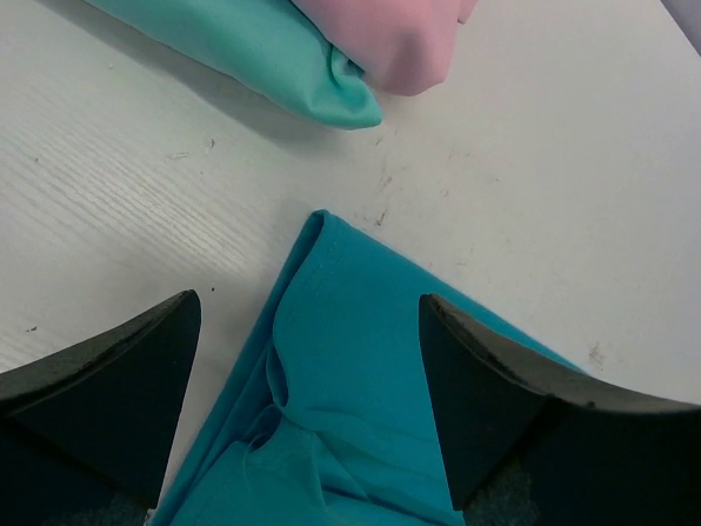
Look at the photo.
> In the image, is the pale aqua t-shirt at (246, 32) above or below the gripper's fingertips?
above
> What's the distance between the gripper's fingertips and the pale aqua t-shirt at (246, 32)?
10.2 cm
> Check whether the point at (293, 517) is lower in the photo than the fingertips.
yes
